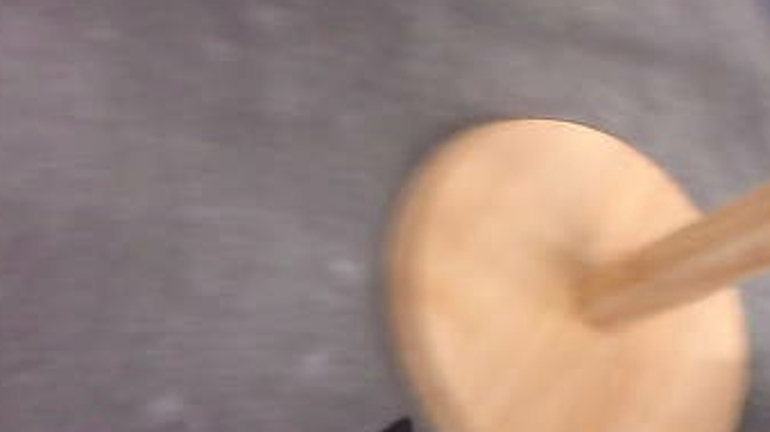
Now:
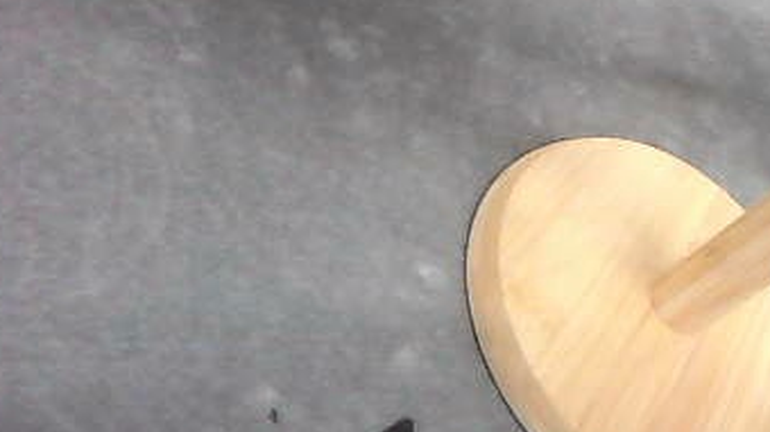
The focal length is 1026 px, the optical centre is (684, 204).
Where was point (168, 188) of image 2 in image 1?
[70, 184]
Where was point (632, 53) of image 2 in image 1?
[586, 14]
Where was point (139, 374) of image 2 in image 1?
[31, 390]
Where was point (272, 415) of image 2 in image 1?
[173, 426]
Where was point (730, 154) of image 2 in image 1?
[678, 127]
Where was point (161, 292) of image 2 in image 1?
[58, 300]
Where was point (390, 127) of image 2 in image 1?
[316, 107]
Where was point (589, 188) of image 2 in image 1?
[523, 177]
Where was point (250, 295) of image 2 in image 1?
[153, 300]
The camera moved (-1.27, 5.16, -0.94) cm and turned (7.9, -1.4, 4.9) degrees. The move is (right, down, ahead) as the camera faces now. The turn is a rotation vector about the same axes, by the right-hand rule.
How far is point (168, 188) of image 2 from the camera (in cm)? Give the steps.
Match in image 1: (70, 184)
Lens distortion: small
With the camera's turn undone = (70, 184) rotated by (-7.9, 1.4, -4.9) degrees = (104, 377)
Shift in y = 377 - 188 = 189 px
Pixels from centre = 377 - 204 = 173 px
Depth = (focal length * move down - pixels from centre * move ahead) / shift = (1026 * 5.16 - 173 * (-0.94)) / 189 = (5294.16 - (-162.62)) / 189 = 5456.78 / 189 = 28.9 cm
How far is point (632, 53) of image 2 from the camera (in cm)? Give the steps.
Match in image 1: (586, 14)
Lens distortion: small
With the camera's turn undone = (586, 14) rotated by (-7.9, 1.4, -4.9) degrees = (603, 165)
Shift in y = 165 - 53 = 112 px
Pixels from centre = 165 - 204 = -39 px
Depth = (focal length * move down - pixels from centre * move ahead) / shift = (1026 * 5.16 - (-39) * (-0.94)) / 112 = (5294.16 - 36.66) / 112 = 5257.5 / 112 = 46.9 cm
